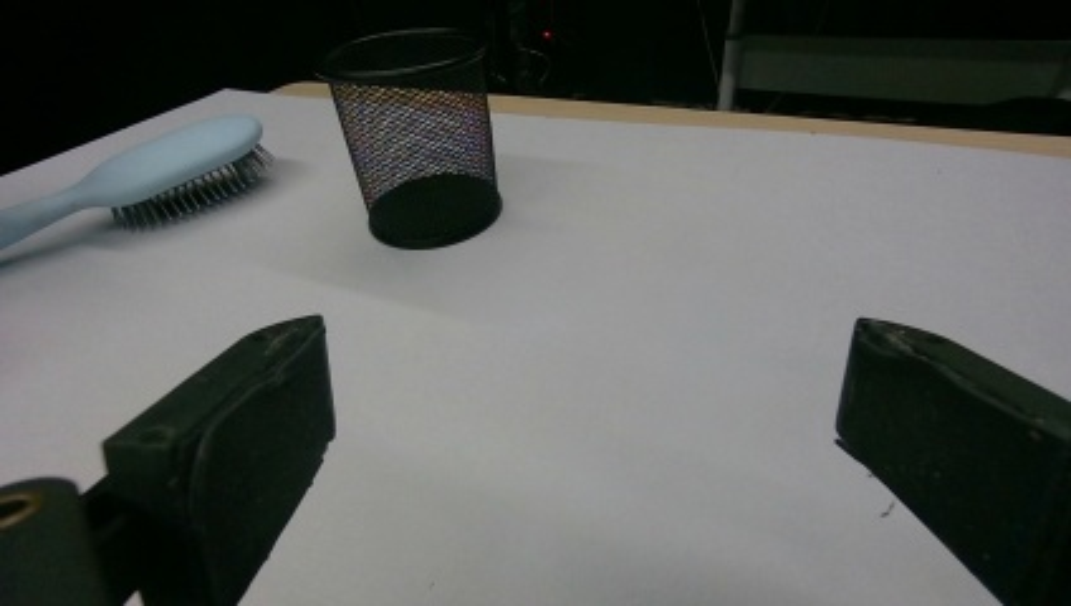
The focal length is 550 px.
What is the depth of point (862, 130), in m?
0.426
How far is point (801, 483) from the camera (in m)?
0.180
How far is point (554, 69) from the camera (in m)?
1.946
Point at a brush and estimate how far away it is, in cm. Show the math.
Location: (175, 175)
Opposite edges: (118, 155), (147, 227)
Span in pixels = √((147 - 118)² + (227 - 155)²) = 78 px
Actual span ≈ 5.2 cm
Distance = focal length · actual span / span in pixels = 550 · 5.2 / 78 = 36.7 cm
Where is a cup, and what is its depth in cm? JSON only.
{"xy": [402, 77], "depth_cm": 25.4}
